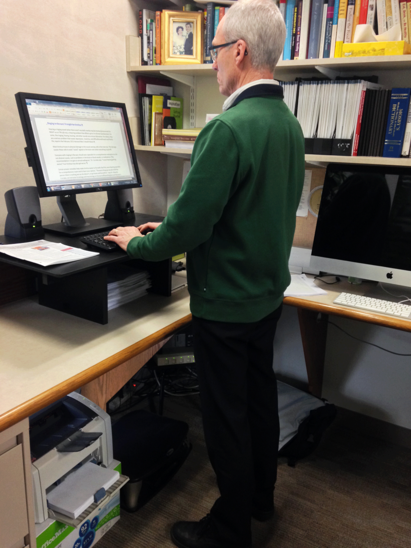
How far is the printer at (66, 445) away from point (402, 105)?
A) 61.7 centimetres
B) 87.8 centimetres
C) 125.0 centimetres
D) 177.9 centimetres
D
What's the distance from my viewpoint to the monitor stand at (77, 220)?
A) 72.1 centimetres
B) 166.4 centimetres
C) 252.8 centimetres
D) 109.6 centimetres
C
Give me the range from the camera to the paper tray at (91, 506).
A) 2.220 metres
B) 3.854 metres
A
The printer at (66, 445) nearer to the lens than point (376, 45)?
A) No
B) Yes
B
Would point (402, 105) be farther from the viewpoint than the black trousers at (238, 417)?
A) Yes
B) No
A
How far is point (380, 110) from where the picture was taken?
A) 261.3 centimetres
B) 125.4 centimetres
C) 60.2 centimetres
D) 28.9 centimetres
A
